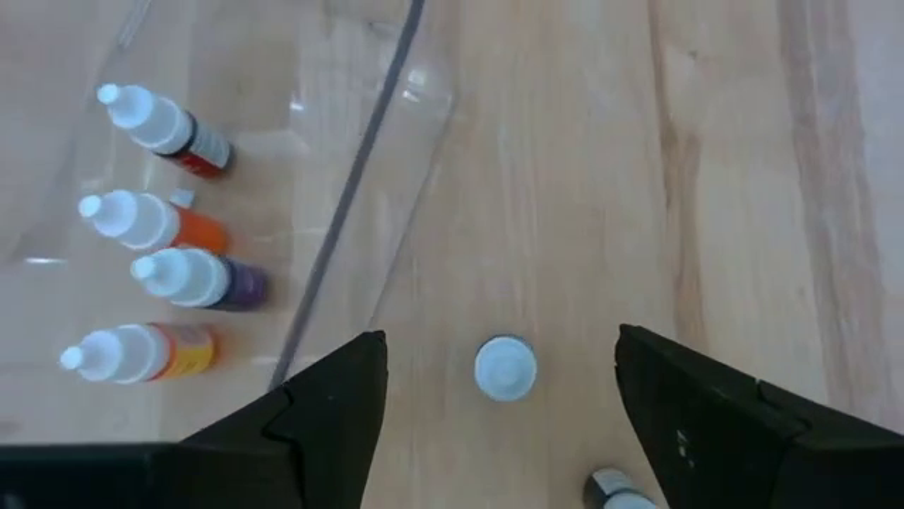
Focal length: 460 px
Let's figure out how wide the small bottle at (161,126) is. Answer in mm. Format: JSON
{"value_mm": 17}

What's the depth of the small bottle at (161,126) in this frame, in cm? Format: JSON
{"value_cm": 14.3}

